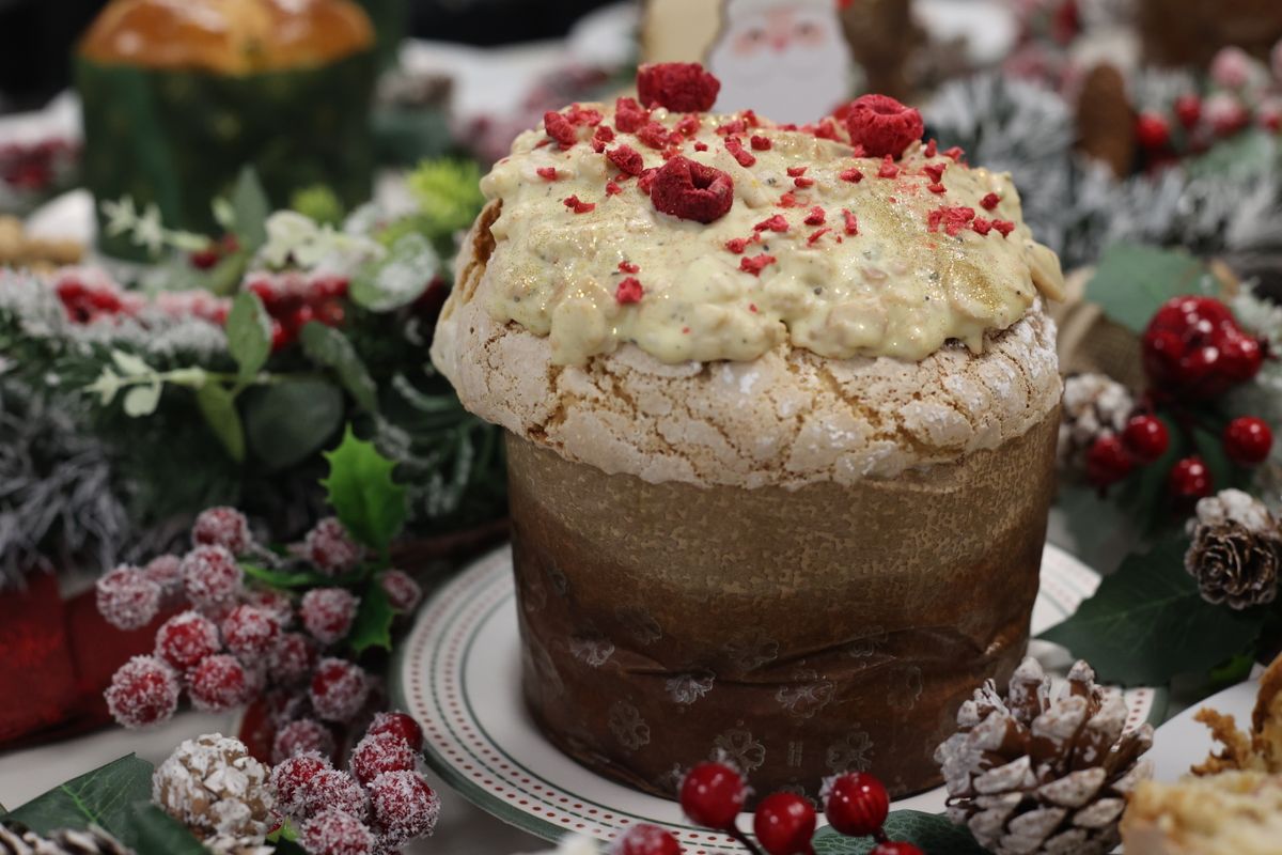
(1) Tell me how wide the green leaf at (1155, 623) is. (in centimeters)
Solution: 4.5 cm.
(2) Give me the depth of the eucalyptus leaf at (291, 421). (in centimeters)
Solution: 72.3 cm.
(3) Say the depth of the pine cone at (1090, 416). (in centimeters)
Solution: 75.4 cm.
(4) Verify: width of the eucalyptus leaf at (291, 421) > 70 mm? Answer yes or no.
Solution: No.
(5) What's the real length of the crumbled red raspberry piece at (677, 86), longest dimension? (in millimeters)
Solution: 27 mm.
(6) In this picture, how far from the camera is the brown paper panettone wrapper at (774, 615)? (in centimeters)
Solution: 59.3 cm.
